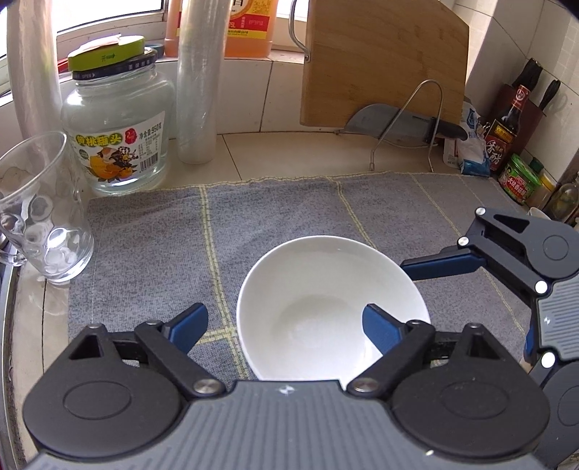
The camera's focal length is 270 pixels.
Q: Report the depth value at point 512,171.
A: about 43 cm
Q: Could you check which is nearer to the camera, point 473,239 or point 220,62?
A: point 473,239
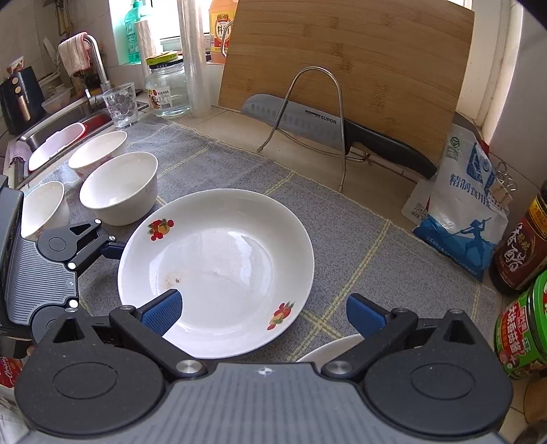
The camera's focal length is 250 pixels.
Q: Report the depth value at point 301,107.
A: about 31 cm
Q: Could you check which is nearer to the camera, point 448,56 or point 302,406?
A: point 302,406
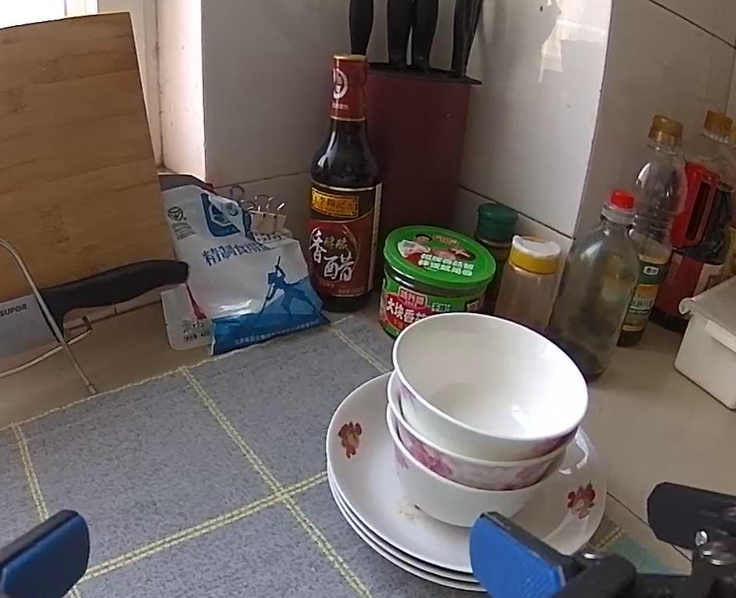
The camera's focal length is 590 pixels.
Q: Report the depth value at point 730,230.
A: about 61 cm
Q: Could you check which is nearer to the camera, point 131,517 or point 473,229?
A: point 131,517
